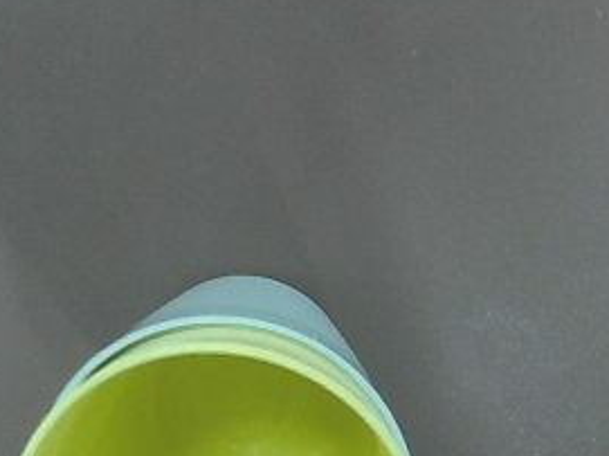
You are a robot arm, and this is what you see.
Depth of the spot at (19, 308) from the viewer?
11.4 in
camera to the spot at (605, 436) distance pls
11.8 in
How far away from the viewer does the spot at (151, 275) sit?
11.4 in
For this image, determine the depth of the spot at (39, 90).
11.0 in
